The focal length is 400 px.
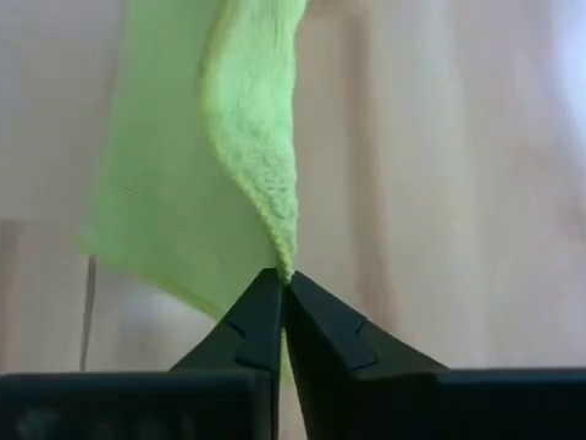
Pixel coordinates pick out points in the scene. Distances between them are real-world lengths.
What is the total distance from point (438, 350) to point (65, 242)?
0.171 metres

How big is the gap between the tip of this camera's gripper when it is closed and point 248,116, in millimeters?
66

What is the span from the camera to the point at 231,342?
64mm

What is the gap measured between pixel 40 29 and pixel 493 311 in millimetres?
258

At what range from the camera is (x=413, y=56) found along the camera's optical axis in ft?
0.688

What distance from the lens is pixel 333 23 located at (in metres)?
0.209

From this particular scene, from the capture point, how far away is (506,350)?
0.592 ft

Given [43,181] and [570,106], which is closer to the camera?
[43,181]

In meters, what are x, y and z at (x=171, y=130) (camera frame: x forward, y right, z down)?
(0.166, -0.053, -0.039)

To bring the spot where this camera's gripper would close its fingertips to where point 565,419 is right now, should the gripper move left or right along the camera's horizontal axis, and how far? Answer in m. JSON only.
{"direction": "right", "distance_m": 0.025}

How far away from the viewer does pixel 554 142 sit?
0.207 m

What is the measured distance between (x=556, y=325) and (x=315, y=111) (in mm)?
145

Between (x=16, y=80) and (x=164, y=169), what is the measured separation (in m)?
0.098

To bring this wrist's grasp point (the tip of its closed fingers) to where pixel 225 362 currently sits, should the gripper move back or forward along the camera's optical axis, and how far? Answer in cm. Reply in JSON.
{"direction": "back", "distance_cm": 5.1}

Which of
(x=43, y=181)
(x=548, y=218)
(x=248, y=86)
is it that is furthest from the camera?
(x=548, y=218)

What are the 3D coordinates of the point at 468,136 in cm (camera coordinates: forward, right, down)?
(20.3, 8.5, -4.1)

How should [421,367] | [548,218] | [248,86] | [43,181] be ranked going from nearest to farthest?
[421,367] → [248,86] → [43,181] → [548,218]

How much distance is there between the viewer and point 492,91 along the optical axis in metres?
0.210

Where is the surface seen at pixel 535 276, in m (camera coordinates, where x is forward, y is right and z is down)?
(0.190, 0.109, 0.026)

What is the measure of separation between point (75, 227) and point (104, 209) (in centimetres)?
1.7

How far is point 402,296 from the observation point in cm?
18.1

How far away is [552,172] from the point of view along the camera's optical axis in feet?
0.666

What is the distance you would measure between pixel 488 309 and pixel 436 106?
99 millimetres

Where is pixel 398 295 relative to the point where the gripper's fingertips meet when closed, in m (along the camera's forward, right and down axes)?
(0.071, 0.047, 0.014)

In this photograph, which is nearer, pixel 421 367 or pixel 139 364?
pixel 421 367

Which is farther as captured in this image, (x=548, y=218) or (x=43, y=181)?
(x=548, y=218)

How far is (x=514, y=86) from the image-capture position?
0.696 feet
